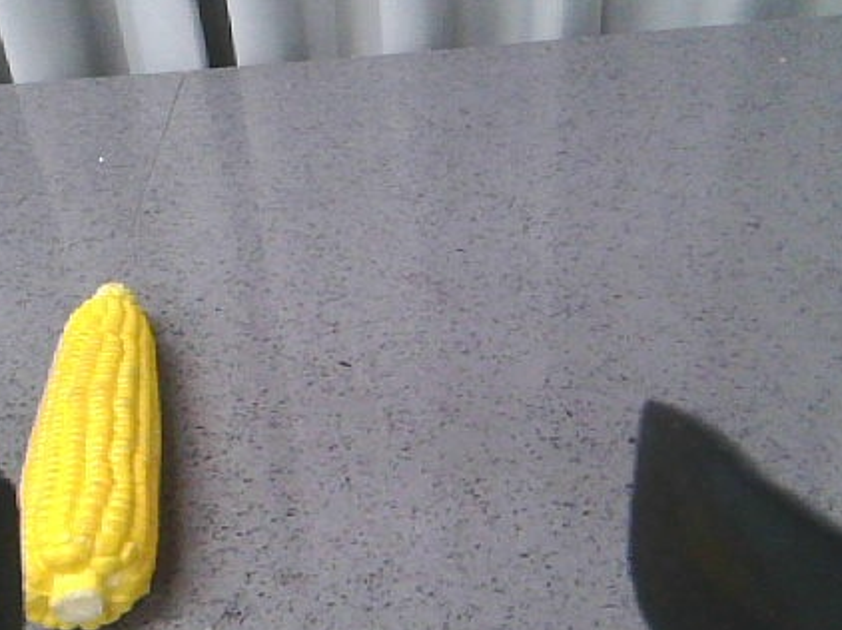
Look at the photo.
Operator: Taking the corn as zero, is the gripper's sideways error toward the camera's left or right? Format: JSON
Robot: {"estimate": "right"}
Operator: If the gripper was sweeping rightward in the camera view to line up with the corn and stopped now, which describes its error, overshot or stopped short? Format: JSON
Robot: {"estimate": "overshot"}
